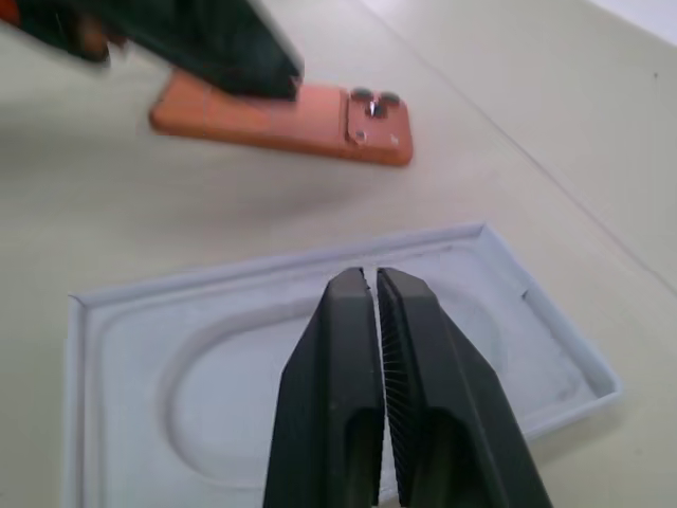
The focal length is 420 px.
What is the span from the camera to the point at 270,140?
242 mm

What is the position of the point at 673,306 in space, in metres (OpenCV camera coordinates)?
(0.179, 0.028, 0.217)

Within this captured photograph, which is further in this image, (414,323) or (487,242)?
(487,242)

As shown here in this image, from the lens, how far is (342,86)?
0.329m

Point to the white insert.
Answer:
[243, 381]

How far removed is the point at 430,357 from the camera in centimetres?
6.5

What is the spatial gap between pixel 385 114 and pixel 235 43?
0.156 m

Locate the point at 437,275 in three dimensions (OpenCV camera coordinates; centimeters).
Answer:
(4.6, 1.0, 18.4)

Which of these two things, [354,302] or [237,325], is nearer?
[354,302]

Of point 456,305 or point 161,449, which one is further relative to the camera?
point 456,305

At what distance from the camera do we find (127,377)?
14.0 centimetres

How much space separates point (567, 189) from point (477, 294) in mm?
152

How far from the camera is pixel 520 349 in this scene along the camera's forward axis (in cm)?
16.7

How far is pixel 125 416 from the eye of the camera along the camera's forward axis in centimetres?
13.3

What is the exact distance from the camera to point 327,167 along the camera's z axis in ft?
0.846

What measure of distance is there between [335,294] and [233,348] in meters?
0.085

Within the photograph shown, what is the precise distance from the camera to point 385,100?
28.5 cm

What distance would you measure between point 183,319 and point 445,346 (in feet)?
0.383
